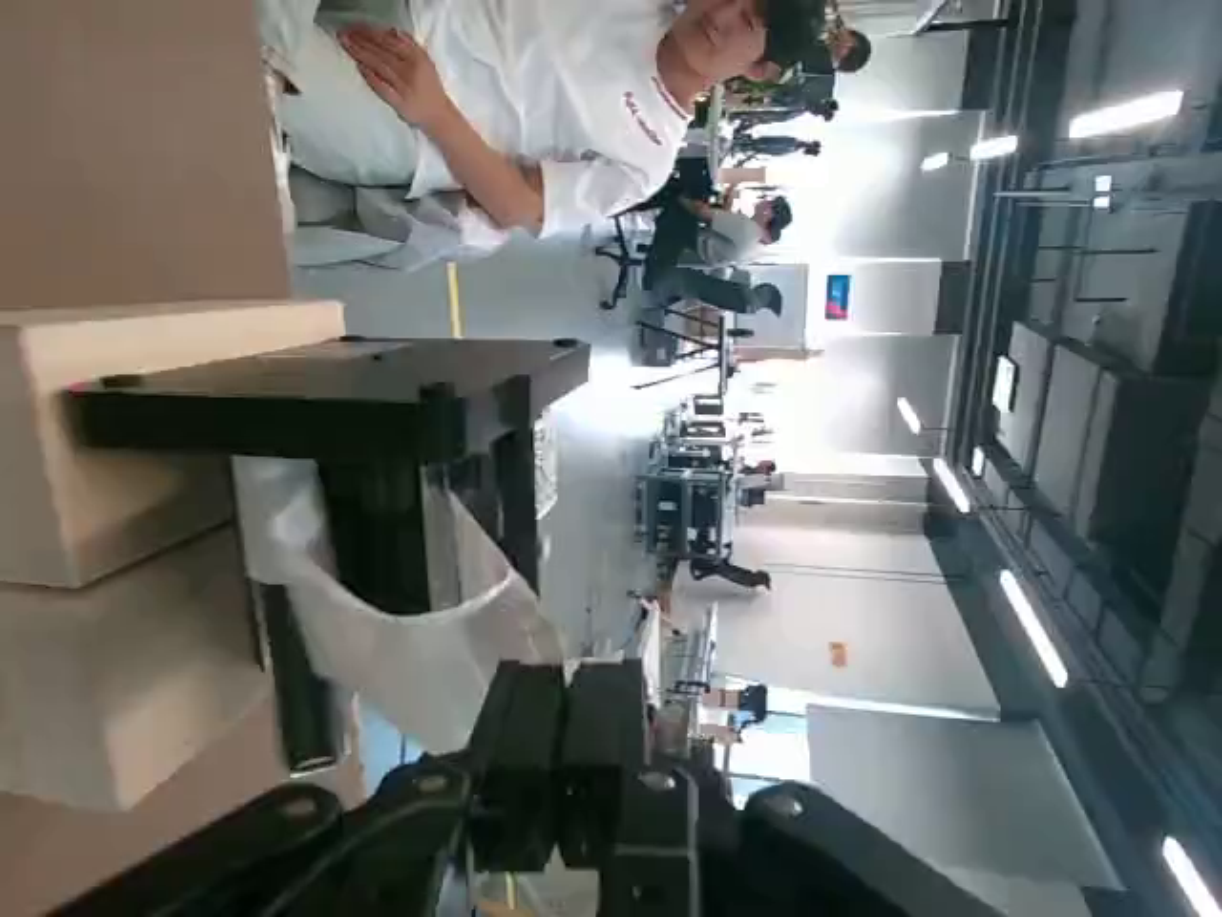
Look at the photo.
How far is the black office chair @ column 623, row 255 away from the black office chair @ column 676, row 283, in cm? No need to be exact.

39 centimeters

